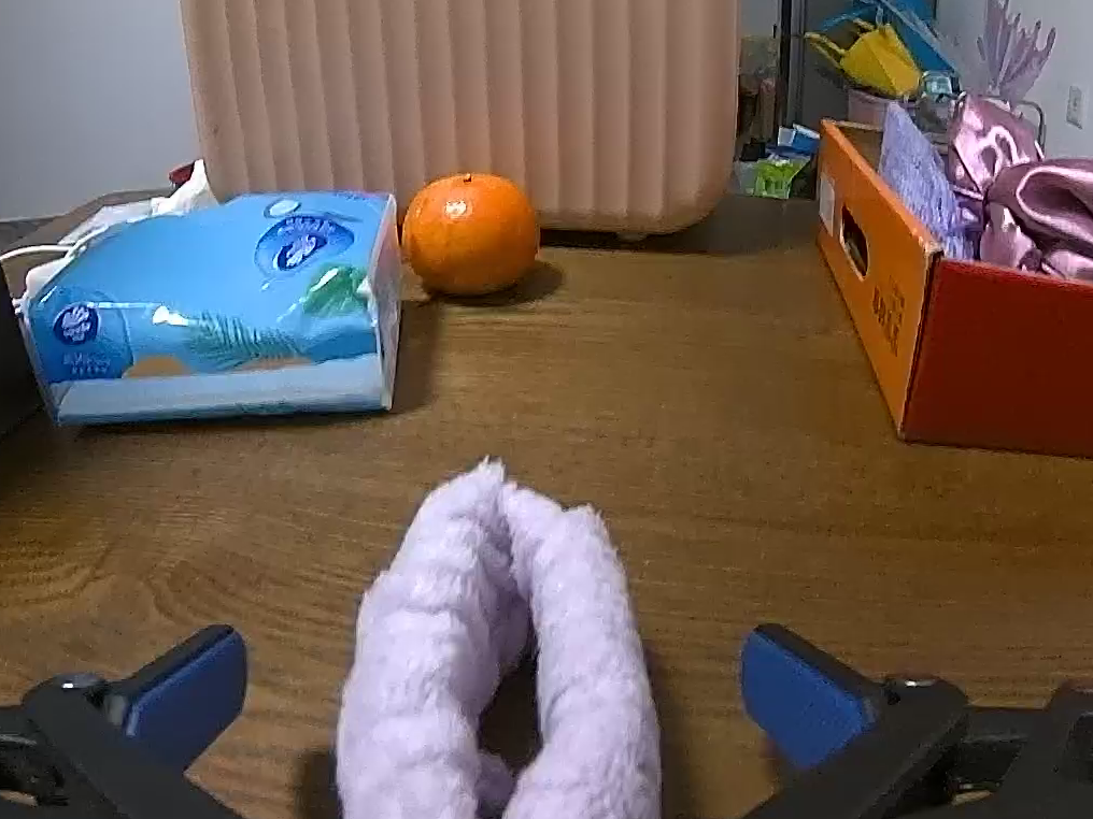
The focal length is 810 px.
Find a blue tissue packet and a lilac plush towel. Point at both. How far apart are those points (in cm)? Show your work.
Blue tissue packet: pixel (245, 305), depth ≈ 26.4 cm
Lilac plush towel: pixel (491, 562), depth ≈ 14.5 cm
Difference in the image plane ≈ 10.8 cm
Depth difference = 26.4 - 14.5 = 11.9 cm
Distance = sqrt(difference in the image plane^2 + depth difference^2) = sqrt(10.8^2 + 11.9^2) = 16.1 cm
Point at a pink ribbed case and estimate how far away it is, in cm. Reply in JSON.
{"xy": [413, 0], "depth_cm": 36.1}
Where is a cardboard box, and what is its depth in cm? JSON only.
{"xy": [981, 354], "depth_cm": 23.3}
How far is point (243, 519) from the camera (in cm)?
24.2
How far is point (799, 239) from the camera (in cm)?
43.4
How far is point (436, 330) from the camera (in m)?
0.345
